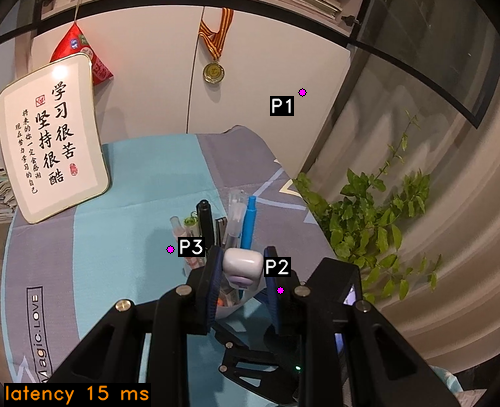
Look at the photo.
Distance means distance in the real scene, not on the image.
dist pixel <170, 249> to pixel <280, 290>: 21.1 cm
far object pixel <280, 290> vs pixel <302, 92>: Pixel <302, 92>
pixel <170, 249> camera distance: 25.2 cm
